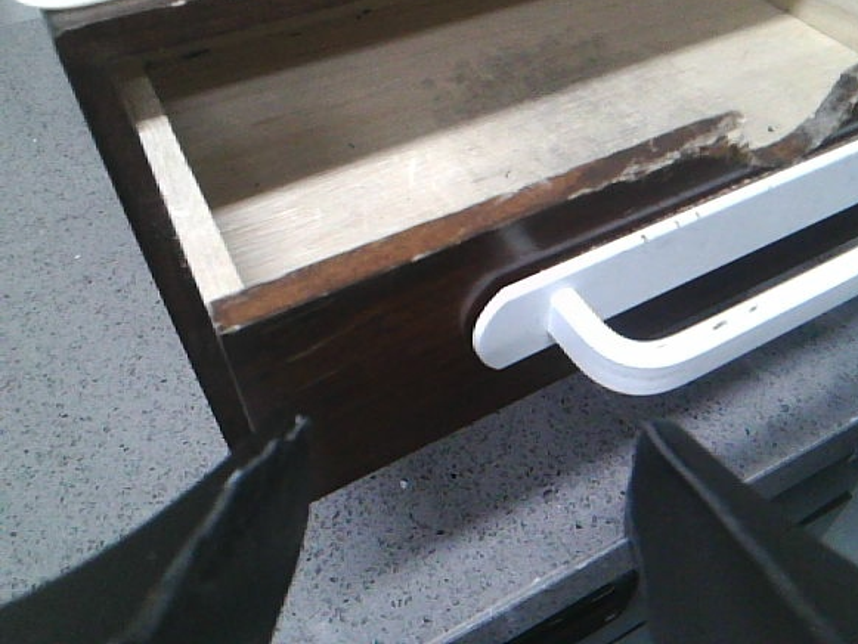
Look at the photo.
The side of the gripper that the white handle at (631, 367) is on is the right.
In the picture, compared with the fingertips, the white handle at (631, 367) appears higher.
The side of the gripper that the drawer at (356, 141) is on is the left.
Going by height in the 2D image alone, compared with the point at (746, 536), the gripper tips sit higher.
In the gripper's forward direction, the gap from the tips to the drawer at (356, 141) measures 203 mm.
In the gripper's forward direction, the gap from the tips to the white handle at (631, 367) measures 51 mm.
